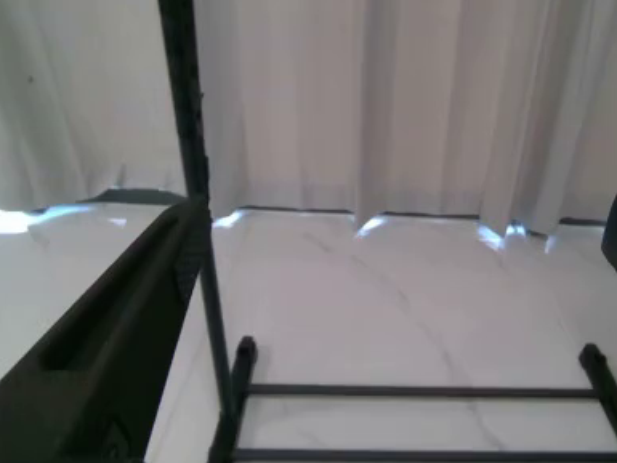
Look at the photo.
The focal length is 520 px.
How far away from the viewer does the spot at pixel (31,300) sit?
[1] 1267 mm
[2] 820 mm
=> 1
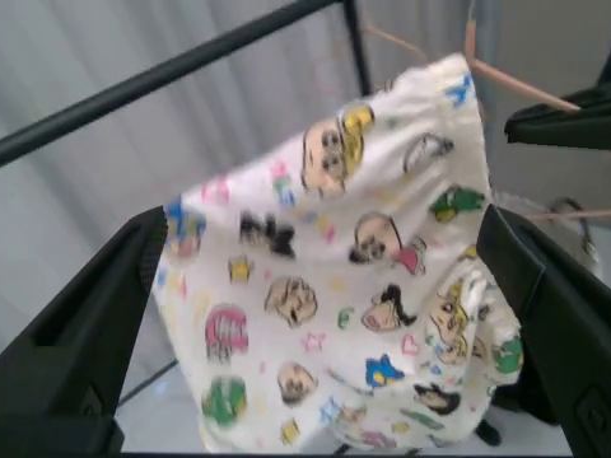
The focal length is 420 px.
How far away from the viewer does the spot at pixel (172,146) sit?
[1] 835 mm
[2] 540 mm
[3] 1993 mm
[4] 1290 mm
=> 4
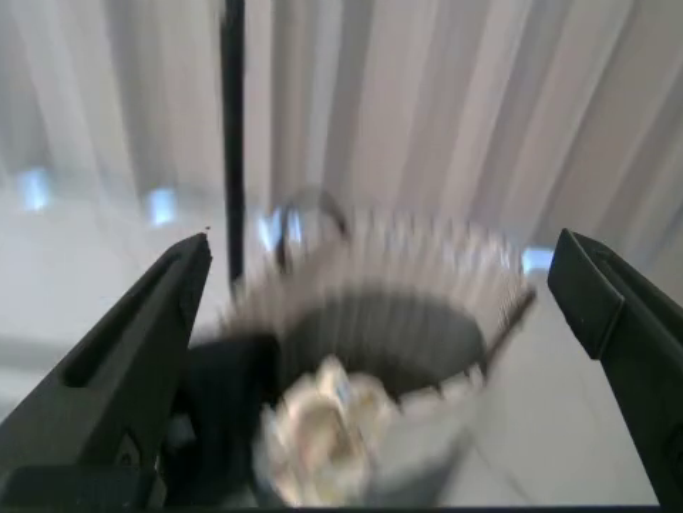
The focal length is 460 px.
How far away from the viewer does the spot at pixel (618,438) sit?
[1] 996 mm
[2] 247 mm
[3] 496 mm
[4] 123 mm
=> 1
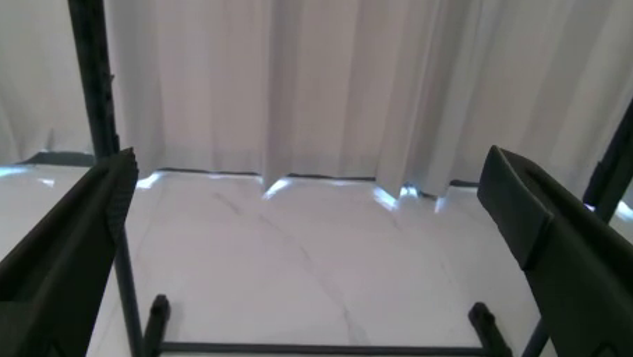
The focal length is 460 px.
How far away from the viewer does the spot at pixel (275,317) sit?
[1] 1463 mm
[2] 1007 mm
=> 2
